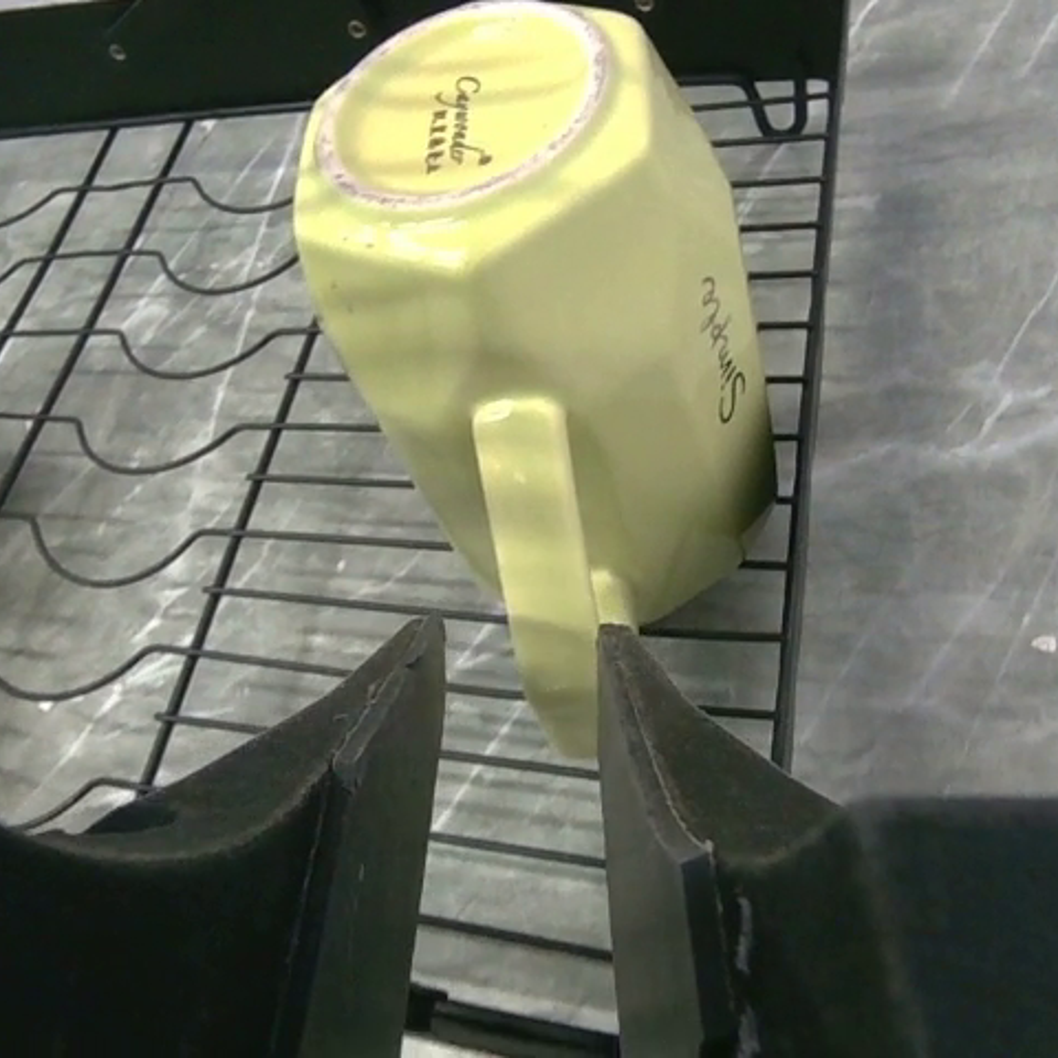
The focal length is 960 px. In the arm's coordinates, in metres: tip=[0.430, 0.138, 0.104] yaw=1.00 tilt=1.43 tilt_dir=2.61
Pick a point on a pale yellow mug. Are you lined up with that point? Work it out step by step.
Pale yellow mug: pixel (519, 243)
Going straight down, the gripper lands at: (544, 682)
Error right in the image ≈ 0.012 m, ignoring height (the point only appears left of the landing spot because of the viewpoint)
Error up in the image ≈ 0.043 m
Image right, in the arm's axes = (cos(yaw), sin(yaw)) = (cos(1.00), sin(1.00)) = (0.540, 0.841)
Image up, in the arm's axes = (-sin(yaw), cos(yaw)) = (-0.841, 0.540)
Move = error right × image right + error up × image up = 0.012 × (0.540, 0.841) + 0.043 × (-0.841, 0.540) = (-0.030, 0.033) m
Target = tip + move = (0.430, 0.138) + (-0.030, 0.033) = (0.400, 0.171) m
Length of the move = √((-0.030)² + 0.033²) = 0.045 m
Lined up (within 0.02 m)? 0.045 ≥ 0.02, so no
